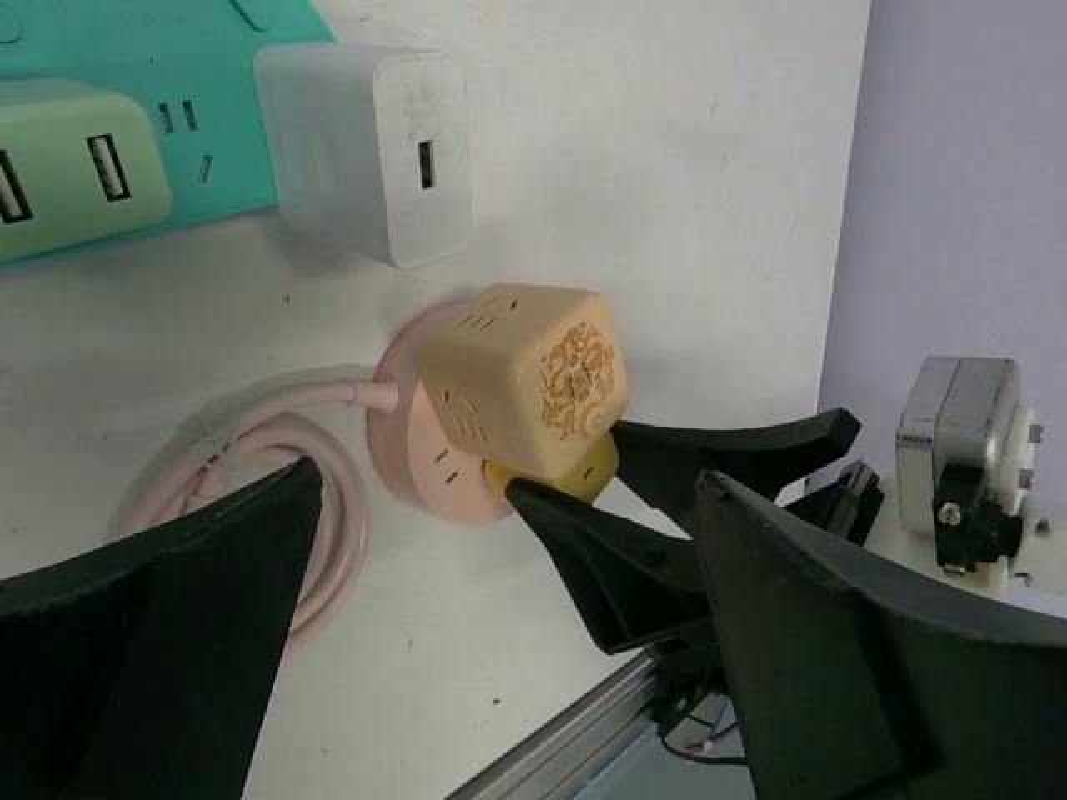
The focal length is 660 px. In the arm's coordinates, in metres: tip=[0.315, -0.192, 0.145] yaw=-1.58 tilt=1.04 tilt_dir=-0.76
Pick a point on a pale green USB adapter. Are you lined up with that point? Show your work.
Pale green USB adapter: at (84, 174)
Going straight down, the gripper lands at: (237, 401)
Offset right in the picture ≈ -0.063 m
Offset up in the picture ≈ 0.064 m
Picture right, in the arm's axes = (cos(yaw), sin(yaw)) = (cos(-1.58), sin(-1.58)) = (-0.009, -1.000)
Picture up, in the arm's axes = (-sin(yaw), cos(yaw)) = (1.000, -0.009)
Move = offset right × picture right + offset up × picture up = -0.063 × (-0.009, -1.000) + 0.064 × (1.000, -0.009) = (0.065, 0.062) m
Target = tip + move = (0.315, -0.192) + (0.065, 0.062) = (0.380, -0.130) m
Length of the move = √(0.065² + 0.062²) = 0.090 m
Lined up (within 0.02 m)? 0.090 ≥ 0.02, so no
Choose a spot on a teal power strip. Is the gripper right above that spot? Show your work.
Teal power strip: at (179, 57)
Going straight down, the gripper lands at: (237, 401)
Offset right in the picture ≈ -0.027 m
Offset up in the picture ≈ 0.102 m
Picture right, in the arm's axes = (cos(yaw), sin(yaw)) = (cos(-1.58), sin(-1.58)) = (-0.009, -1.000)
Picture up, in the arm's axes = (-sin(yaw), cos(yaw)) = (1.000, -0.009)
Move = offset right × picture right + offset up × picture up = -0.027 × (-0.009, -1.000) + 0.102 × (1.000, -0.009) = (0.102, 0.026) m
Target = tip + move = (0.315, -0.192) + (0.102, 0.026) = (0.417, -0.166) m
Length of the move = √(0.102² + 0.026²) = 0.105 m
Lined up (within 0.02 m)? 0.105 ≥ 0.02, so no
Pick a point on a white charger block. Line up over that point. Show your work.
White charger block: at (364, 124)
Going straight down, the gripper lands at: (237, 401)
Offset right in the picture ≈ -0.002 m
Offset up in the picture ≈ 0.083 m
Picture right, in the arm's axes = (cos(yaw), sin(yaw)) = (cos(-1.58), sin(-1.58)) = (-0.009, -1.000)
Picture up, in the arm's axes = (-sin(yaw), cos(yaw)) = (1.000, -0.009)
Move = offset right × picture right + offset up × picture up = -0.002 × (-0.009, -1.000) + 0.083 × (1.000, -0.009) = (0.083, 0.001) m
Target = tip + move = (0.315, -0.192) + (0.083, 0.001) = (0.398, -0.191) m
Length of the move = √(0.083² + 0.001²) = 0.083 m
Lined up already (within 0.02 m)? 0.083 ≥ 0.02, so no
